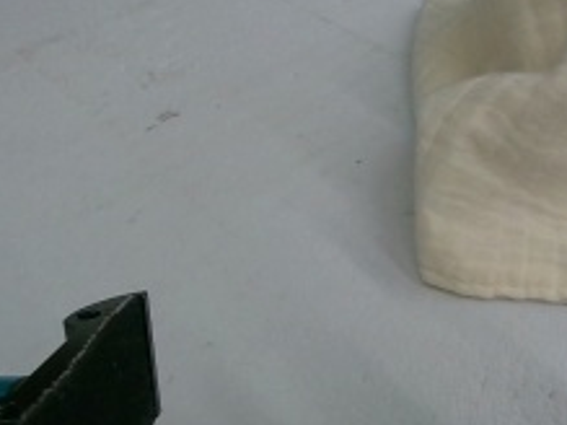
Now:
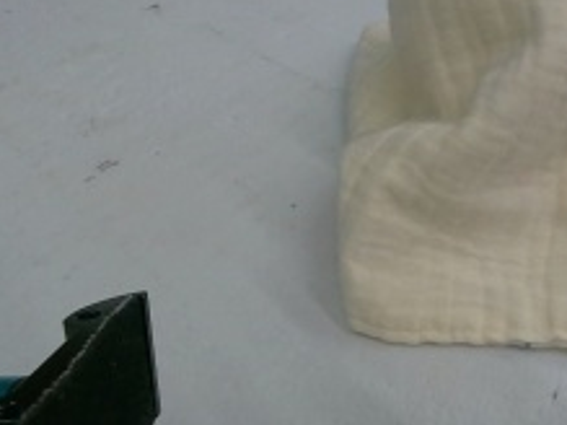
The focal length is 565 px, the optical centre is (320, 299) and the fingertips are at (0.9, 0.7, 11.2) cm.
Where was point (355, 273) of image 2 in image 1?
[433, 223]
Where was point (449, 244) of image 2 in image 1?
[526, 200]
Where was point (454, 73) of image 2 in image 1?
[542, 24]
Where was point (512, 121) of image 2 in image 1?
out of view
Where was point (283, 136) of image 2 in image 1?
[346, 94]
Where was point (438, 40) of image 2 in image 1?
out of view
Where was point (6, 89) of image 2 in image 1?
[63, 40]
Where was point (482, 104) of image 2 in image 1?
out of view
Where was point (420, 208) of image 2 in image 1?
[502, 160]
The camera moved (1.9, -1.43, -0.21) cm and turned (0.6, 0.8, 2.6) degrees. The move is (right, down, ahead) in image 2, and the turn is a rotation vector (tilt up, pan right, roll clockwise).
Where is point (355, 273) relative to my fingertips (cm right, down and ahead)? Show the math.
Match in image 1: (433, 223)
Lens distortion: small
Without the rotation = (433, 223) rotated by (-0.6, -0.8, -2.6) degrees = (421, 224)
Parallax in x = 421 - 355 = 66 px
Pixels from centre = 421 - 320 = 101 px
Depth = (focal length * move right - pixels from centre * move ahead) / parallax = (565 * 1.9 - 101 * (-0.21)) / 66 = (1073.5 - (-21.21)) / 66 = 1094.71 / 66 = 16.6 cm
Right of the camera = (x - centre x) * depth / focal length = (355 - 320) * 16.6 / 565 = 1.0 cm
Down from the camera = (y - centre y) * depth / focal length = (273 - 299) * 16.6 / 565 = -0.8 cm
From the fingertips = (right, down, depth) - fingertips = (1.0, -0.8, 16.6) - (0.9, 0.7, 11.2) = (0.1, -1.5, 5.4) cm
Would the fingertips close on that exact spot? no
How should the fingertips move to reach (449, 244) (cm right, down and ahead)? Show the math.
Match in image 1: (526, 200)
Lens distortion: small
Without the rotation = (526, 200) rotated by (-0.6, -0.8, -2.6) degrees = (512, 198)
Parallax in x = 512 - 449 = 63 px
Pixels from centre = 512 - 320 = 192 px
Depth = (focal length * move right - pixels from centre * move ahead) / parallax = (565 * 1.9 - 192 * (-0.21)) / 63 = (1073.5 - (-40.32)) / 63 = 1113.82 / 63 = 17.7 cm
Right of the camera = (x - centre x) * depth / focal length = (449 - 320) * 17.7 / 565 = 4.0 cm
Down from the camera = (y - centre y) * depth / focal length = (244 - 299) * 17.7 / 565 = -1.7 cm
From the fingertips = (right, down, depth) - fingertips = (4.0, -1.7, 17.7) - (0.9, 0.7, 11.2) = (3.1, -2.4, 6.5) cm
Would the fingertips close on that exact spot? no
